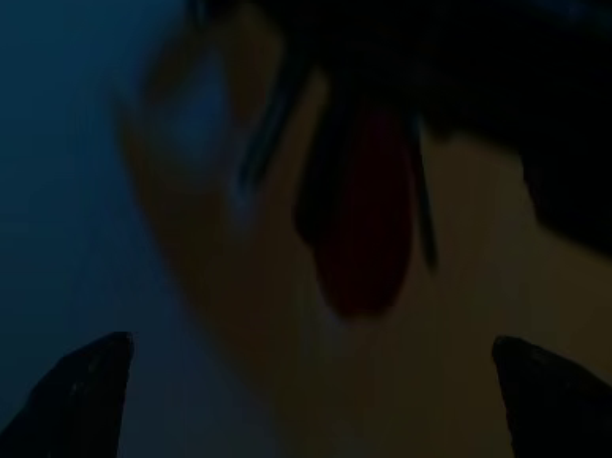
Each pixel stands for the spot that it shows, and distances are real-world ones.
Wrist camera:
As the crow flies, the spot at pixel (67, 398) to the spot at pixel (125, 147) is 71 mm.
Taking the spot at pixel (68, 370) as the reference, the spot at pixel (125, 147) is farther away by 51 mm.
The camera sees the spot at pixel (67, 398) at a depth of 79 mm.
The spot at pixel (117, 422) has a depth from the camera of 98 mm.
